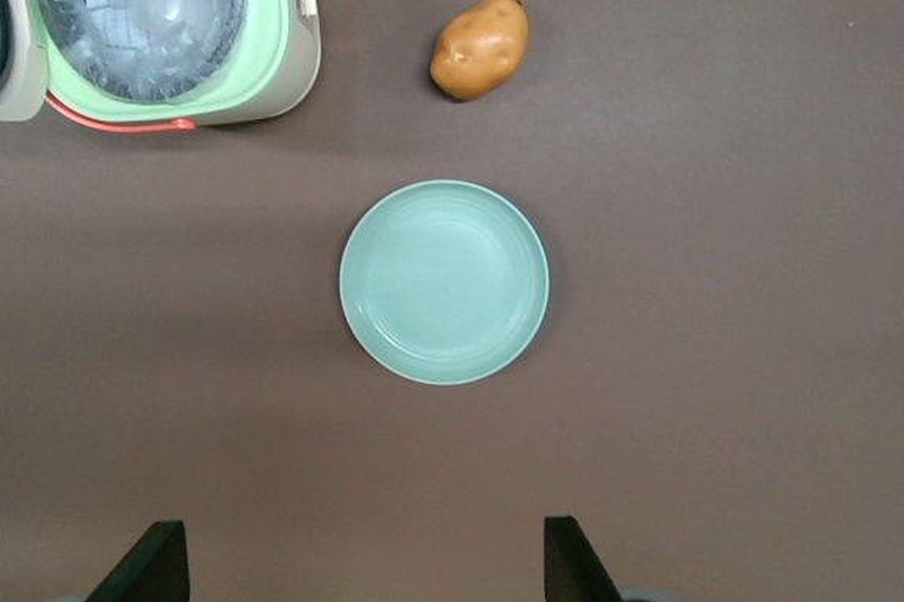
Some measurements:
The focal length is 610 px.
### Standing equally far from each, which of the potato or the plate at column 442, row 282 would call for the longer focal length to fill the shot?
The potato.

### If every pixel's x is replaced by image width minus x, does the open cooker then sit to the left or right of the potato?
Right.

### Facing the camera, which way do I nudge the potato so it gets nearer the open cooker, my left or right?
Right.

### For a close-range photo scan at the same distance, which of the plate at column 442, row 282 or the potato would take more shots to cover completely?
The plate.

